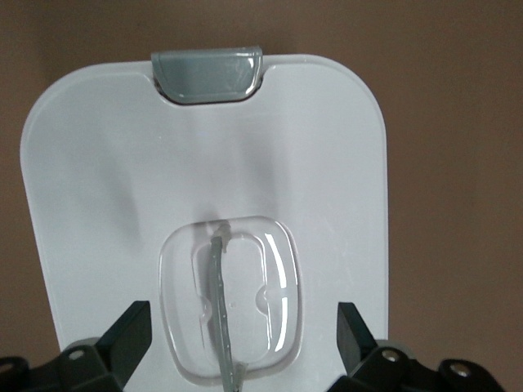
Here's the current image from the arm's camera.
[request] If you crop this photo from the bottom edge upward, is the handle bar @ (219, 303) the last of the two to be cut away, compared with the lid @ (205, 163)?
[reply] No
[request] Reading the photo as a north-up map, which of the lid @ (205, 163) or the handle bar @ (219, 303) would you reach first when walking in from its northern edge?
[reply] The lid
